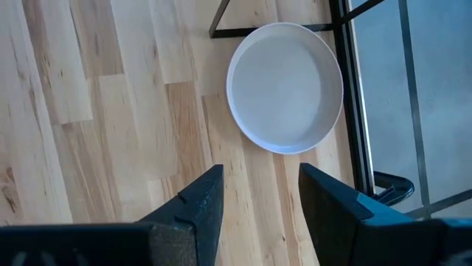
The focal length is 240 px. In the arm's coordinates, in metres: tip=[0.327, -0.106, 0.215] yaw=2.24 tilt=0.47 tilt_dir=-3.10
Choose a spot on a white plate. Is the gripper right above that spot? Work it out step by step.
White plate: pixel (284, 80)
Where the gripper would land: (200, 150)
Error right in the picture ≈ 0.124 m
Error up in the picture ≈ 0.103 m
Picture right, in the arm's axes = (cos(yaw), sin(yaw)) = (cos(2.24), sin(2.24)) = (-0.620, 0.784)
Picture up, in the arm's axes = (-sin(yaw), cos(yaw)) = (-0.784, -0.620)
Move = error right × picture right + error up × picture up = 0.124 × (-0.620, 0.784) + 0.103 × (-0.784, -0.620) = (-0.158, 0.033) m
New position = tip + move = (0.327, -0.106) + (-0.158, 0.033) = (0.169, -0.073) m
Length of the move = √((-0.158)² + 0.033²) = 0.161 m
Lined up (within 0.02 m)? 0.161 ≥ 0.02, so no
